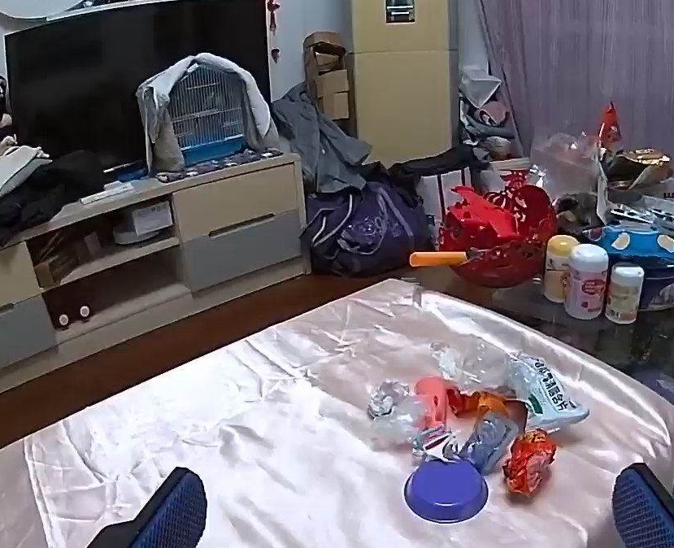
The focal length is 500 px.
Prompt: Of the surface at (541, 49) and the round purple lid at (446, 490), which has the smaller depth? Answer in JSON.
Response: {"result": "round purple lid at (446, 490)"}

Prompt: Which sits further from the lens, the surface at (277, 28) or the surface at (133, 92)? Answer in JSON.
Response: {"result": "surface at (277, 28)"}

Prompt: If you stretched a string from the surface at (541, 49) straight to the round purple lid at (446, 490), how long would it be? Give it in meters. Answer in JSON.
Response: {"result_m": 2.08}

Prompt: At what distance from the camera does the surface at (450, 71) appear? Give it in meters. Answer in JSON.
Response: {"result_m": 2.03}

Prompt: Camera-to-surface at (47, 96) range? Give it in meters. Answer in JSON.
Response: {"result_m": 1.57}

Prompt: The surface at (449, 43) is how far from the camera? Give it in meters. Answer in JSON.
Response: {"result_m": 1.99}

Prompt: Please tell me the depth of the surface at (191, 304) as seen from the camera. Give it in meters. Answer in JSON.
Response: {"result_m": 1.73}

